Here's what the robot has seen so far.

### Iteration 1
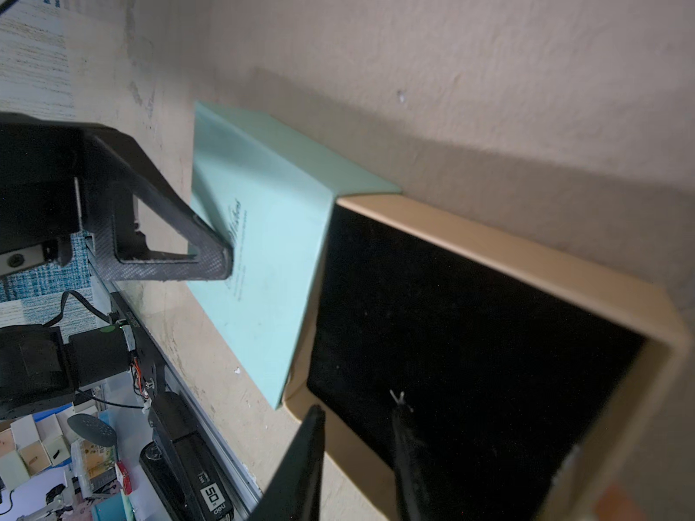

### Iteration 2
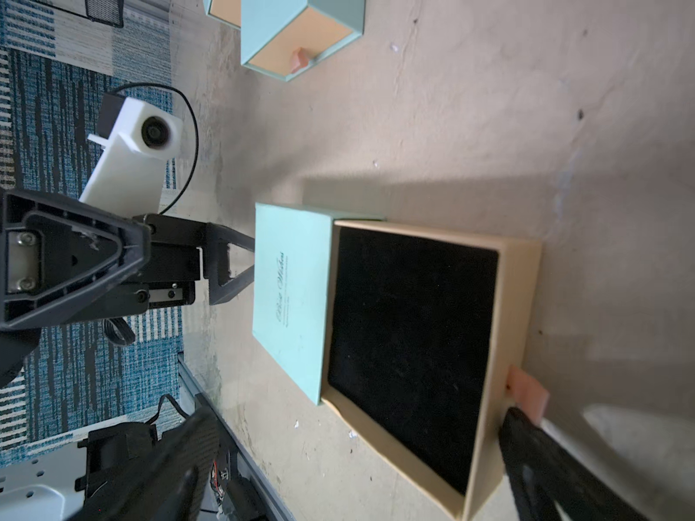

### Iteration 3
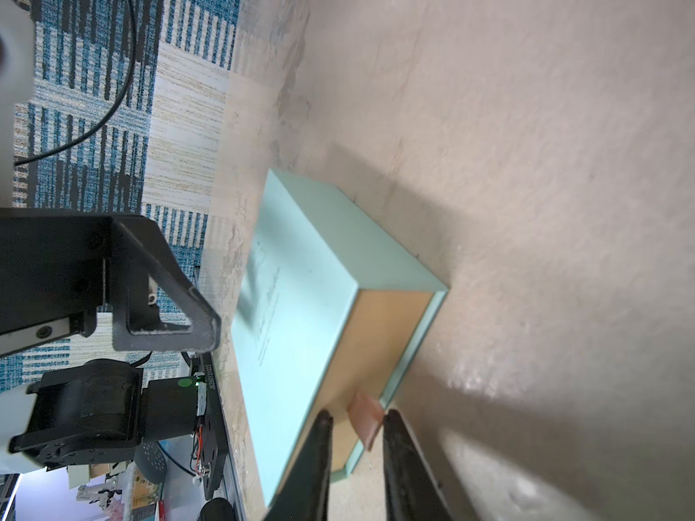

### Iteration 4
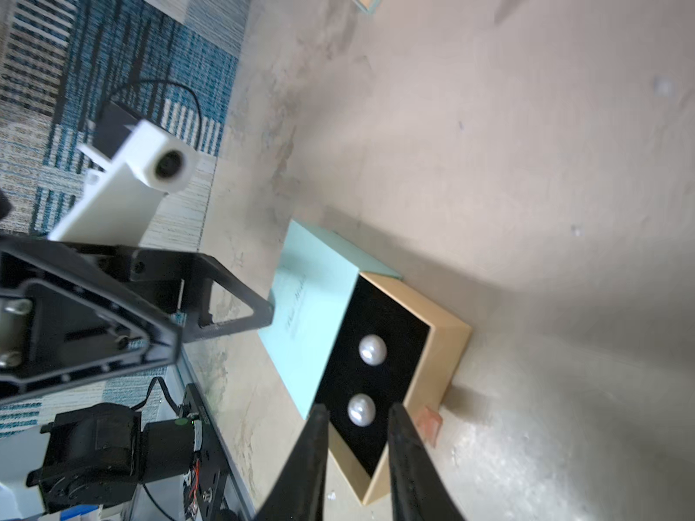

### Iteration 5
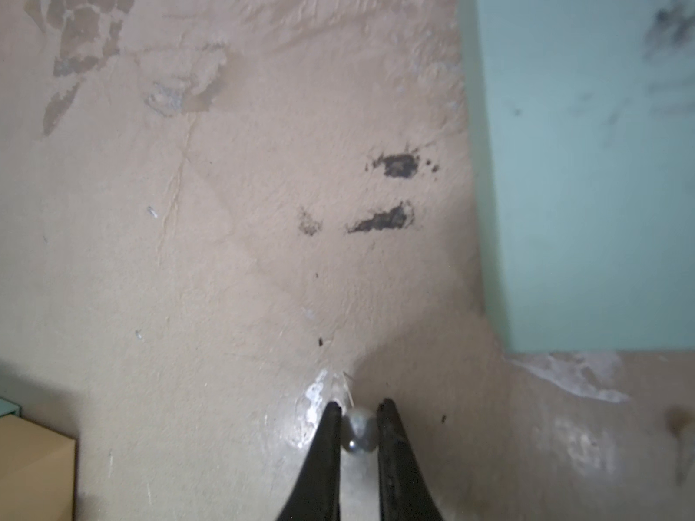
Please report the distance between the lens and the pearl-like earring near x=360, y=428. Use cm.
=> From where the picture was taken, the pearl-like earring near x=360, y=428 is about 9.6 cm away.
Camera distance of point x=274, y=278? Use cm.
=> The depth of point x=274, y=278 is 11.6 cm.
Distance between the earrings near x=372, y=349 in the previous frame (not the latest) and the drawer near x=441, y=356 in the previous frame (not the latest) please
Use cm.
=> From the earrings near x=372, y=349 in the previous frame (not the latest) to the drawer near x=441, y=356 in the previous frame (not the latest) it is 3.3 cm.
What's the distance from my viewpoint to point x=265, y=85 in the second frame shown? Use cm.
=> The camera is separated from point x=265, y=85 in the second frame shown by 26.7 cm.
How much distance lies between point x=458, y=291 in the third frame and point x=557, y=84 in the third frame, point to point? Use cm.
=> Between point x=458, y=291 in the third frame and point x=557, y=84 in the third frame, the distance is 5.6 cm.
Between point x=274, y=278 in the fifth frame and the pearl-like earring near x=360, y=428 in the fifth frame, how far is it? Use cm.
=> The pearl-like earring near x=360, y=428 in the fifth frame and point x=274, y=278 in the fifth frame are 5.9 cm apart.
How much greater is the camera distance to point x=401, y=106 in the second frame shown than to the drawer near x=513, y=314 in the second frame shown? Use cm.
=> The difference in camera distance, point x=401, y=106 in the second frame shown minus the drawer near x=513, y=314 in the second frame shown, is 5.4 cm.
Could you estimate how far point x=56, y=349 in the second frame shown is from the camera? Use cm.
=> Point x=56, y=349 in the second frame shown has a depth from the camera of 59.4 cm.
